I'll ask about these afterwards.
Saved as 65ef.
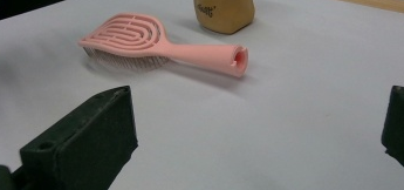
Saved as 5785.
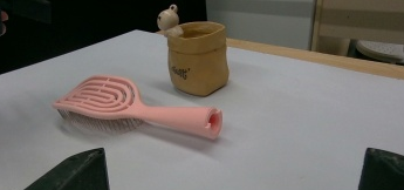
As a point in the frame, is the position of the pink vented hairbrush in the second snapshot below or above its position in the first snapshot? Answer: below
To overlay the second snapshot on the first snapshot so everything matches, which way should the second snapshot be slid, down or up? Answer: up
